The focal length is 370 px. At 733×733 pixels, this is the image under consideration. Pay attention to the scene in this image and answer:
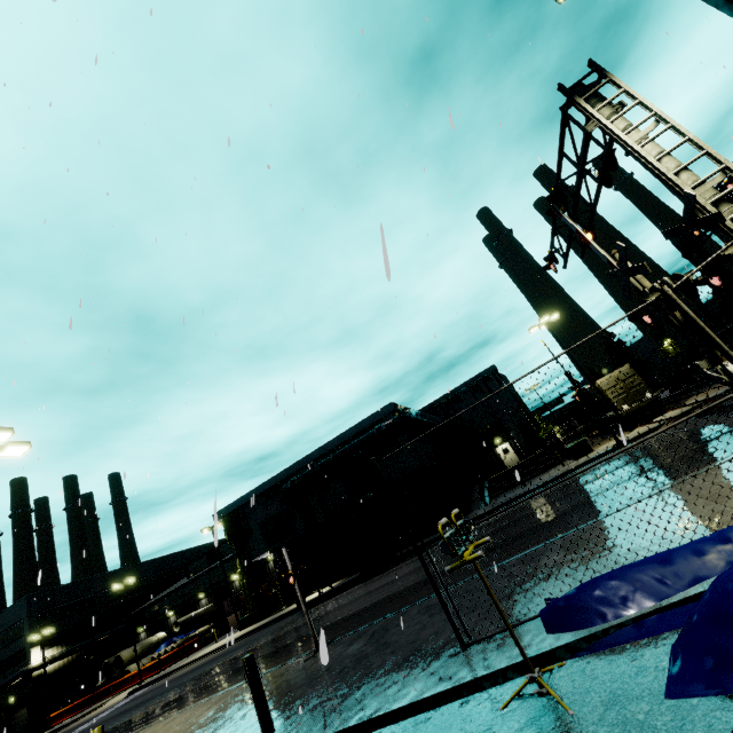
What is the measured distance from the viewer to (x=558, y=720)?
3.36m

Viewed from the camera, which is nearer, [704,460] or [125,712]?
[704,460]

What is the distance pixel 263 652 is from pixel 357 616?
6.78 metres

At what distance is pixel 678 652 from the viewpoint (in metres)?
3.19

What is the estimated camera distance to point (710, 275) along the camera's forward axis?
769cm

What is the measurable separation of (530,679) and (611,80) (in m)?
11.7

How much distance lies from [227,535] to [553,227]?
37669mm

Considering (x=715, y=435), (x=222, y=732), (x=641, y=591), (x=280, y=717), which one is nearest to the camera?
(x=641, y=591)

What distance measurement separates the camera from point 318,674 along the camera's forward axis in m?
8.06

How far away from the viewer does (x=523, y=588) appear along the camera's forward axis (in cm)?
666

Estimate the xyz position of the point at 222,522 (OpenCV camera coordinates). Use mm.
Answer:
(-14474, 15743, 36906)

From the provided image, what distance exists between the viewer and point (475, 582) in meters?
8.69

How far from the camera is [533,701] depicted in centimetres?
380

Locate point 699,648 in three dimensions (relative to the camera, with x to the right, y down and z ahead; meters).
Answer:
(2.75, 2.33, 3.03)

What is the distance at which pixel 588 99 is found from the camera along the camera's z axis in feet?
29.2

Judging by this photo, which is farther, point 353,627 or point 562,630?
point 353,627

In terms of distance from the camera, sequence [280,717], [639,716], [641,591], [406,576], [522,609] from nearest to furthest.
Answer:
[639,716] → [641,591] → [522,609] → [280,717] → [406,576]

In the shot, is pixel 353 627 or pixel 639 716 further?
pixel 353 627

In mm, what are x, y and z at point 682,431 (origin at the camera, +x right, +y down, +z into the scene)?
(14179, 2908, 16469)

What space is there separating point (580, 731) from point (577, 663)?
1.04 metres

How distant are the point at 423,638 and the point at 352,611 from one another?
404 inches

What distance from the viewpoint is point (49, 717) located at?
4156cm

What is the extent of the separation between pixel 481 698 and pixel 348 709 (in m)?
2.36
